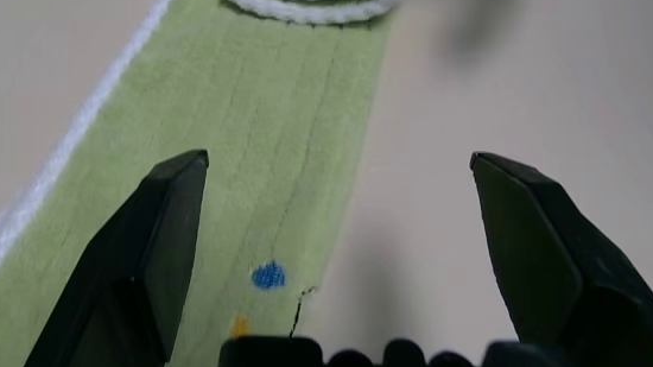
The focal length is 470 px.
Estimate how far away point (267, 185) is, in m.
0.195
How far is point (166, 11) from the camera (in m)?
0.246
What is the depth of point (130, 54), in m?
0.233
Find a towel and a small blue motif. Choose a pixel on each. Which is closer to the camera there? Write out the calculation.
Towel: at (284, 103), depth ≈ 21.6 cm
Small blue motif: at (267, 276), depth ≈ 17.5 cm
Comparison: 17.5 < 21.6
Closer to the camera: small blue motif
